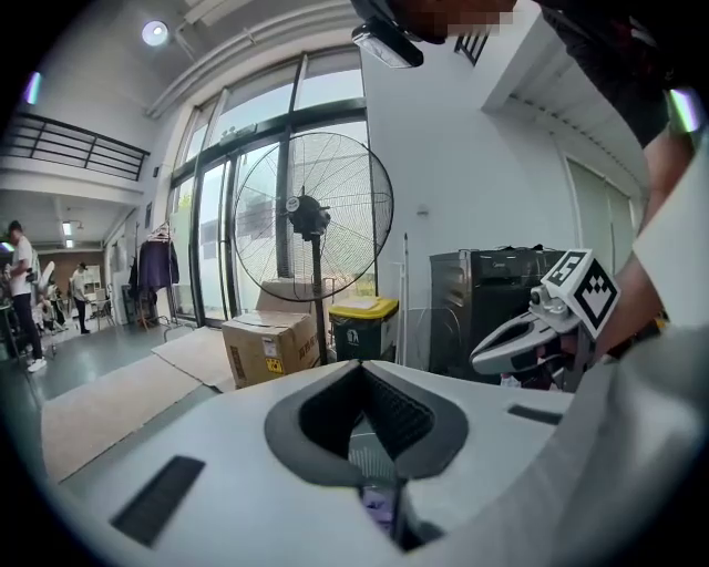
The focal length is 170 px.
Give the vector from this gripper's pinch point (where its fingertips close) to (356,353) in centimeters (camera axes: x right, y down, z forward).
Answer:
(-1.7, 41.9, 90.4)

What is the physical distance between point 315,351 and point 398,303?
27.84 inches

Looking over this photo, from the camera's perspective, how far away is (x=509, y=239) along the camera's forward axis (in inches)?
43.39

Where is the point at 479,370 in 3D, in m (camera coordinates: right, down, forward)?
(0.144, 0.108, 0.158)

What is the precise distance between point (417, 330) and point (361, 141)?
188.8 centimetres

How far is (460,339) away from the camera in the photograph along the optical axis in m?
0.577

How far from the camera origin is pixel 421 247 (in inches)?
47.62

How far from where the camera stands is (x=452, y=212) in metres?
1.149

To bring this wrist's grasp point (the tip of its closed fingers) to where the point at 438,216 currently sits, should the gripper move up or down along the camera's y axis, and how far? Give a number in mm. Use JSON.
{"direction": "up", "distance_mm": 544}

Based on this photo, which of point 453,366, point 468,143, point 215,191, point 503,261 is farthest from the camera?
point 215,191

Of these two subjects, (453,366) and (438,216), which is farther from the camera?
(438,216)

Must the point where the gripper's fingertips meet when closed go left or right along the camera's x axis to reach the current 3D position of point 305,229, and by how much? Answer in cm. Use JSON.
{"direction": "left", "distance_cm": 24.0}

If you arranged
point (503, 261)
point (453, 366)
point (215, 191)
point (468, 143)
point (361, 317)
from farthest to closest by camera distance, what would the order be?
point (215, 191), point (468, 143), point (361, 317), point (453, 366), point (503, 261)

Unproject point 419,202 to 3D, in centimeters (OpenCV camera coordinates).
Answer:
(47.5, -60.2, 117.5)

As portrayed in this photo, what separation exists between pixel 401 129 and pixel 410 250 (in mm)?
1076

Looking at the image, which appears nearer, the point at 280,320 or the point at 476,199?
the point at 280,320

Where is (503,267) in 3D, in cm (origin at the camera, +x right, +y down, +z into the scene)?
(50.0, -4.3, 46.5)

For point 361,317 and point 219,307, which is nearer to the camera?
point 361,317

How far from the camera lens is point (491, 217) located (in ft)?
3.628

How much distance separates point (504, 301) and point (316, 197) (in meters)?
0.847

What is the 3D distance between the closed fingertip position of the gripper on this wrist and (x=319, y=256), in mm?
694

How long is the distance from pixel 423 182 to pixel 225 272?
230.6 cm

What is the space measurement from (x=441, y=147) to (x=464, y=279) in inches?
50.29

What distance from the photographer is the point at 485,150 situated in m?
1.031

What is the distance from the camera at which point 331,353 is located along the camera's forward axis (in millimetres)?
1325

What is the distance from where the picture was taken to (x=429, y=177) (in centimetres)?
114.1

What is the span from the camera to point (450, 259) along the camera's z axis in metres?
0.666
